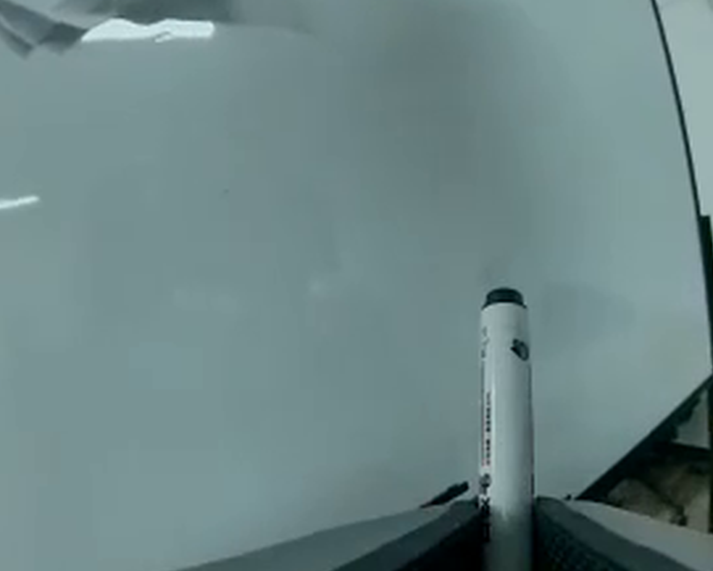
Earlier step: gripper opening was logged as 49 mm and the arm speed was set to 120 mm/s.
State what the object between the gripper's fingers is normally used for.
Writing or drawing
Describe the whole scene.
A gripper at the bottom of the view holds a white marker with a dark end upright. Behind it is a large, smooth grey-green surface with bright reflections at the upper left. A dark edge runs down the right side, with some cluttered, unclear items in the lower right corner.
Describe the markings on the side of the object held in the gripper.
It has small printed text running lengthwise and a dark logo-like mark near its upper end.
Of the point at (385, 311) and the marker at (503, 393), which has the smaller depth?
The marker at (503, 393)
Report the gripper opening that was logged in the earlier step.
The gripper opening was logged as 49 mm.
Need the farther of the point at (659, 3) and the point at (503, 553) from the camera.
The point at (659, 3)
